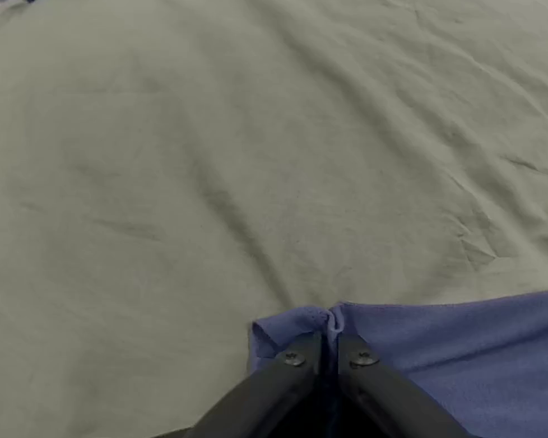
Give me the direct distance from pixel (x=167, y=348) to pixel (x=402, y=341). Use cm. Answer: Pixel (x=402, y=341) lies at a distance from pixel (x=167, y=348) of about 7.9 cm.
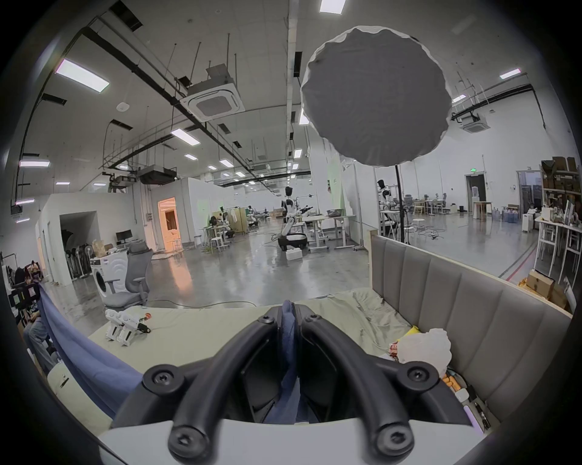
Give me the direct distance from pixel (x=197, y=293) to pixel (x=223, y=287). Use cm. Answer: Pixel (x=223, y=287) lies at a distance from pixel (x=197, y=293) of about 44.2 cm.
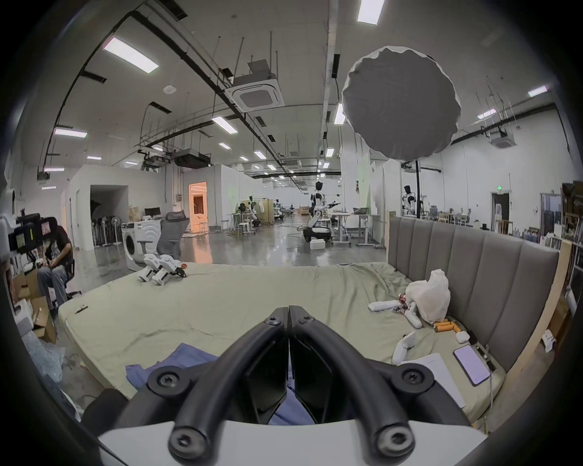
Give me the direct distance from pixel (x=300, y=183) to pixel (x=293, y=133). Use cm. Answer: Pixel (x=293, y=133) lies at a distance from pixel (x=300, y=183) of about 249.6 cm.
